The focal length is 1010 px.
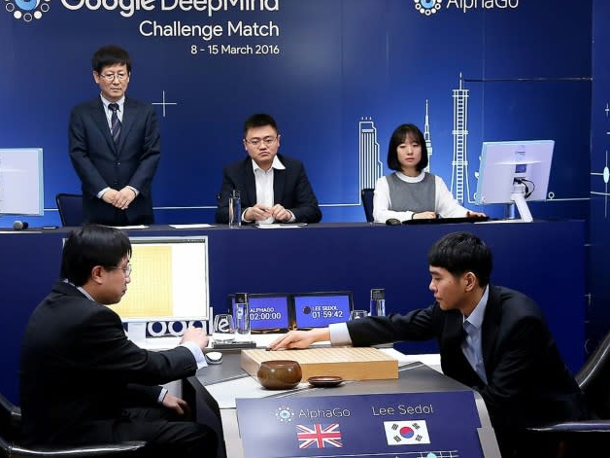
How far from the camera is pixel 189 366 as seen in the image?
11.0 ft

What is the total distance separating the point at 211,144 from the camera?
7.81m

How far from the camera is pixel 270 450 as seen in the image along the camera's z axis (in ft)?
9.16

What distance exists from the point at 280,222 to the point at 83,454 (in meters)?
2.71

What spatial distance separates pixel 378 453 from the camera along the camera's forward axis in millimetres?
2817

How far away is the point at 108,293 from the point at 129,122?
113 inches

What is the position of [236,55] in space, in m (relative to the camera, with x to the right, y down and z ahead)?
(-0.53, -1.34, 7.83)

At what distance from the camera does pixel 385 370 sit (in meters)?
3.26

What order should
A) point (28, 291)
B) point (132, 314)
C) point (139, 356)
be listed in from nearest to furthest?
point (139, 356), point (132, 314), point (28, 291)

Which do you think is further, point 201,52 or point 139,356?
point 201,52

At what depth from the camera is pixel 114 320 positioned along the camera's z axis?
3182 millimetres

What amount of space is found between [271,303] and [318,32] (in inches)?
165

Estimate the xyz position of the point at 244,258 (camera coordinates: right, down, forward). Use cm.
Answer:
(-31, 15, 513)

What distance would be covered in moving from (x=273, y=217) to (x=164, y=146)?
252 centimetres

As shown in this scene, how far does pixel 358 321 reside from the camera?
145 inches

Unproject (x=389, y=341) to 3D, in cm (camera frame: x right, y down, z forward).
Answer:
(31, 41, 367)

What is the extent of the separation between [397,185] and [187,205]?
2.38m

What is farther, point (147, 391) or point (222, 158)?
point (222, 158)

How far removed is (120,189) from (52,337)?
2.97m

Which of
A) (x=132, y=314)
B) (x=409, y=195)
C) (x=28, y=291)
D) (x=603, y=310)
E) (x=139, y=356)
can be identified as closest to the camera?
(x=139, y=356)

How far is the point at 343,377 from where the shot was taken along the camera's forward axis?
128 inches

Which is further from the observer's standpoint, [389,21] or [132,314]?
[389,21]

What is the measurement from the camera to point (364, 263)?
524 centimetres
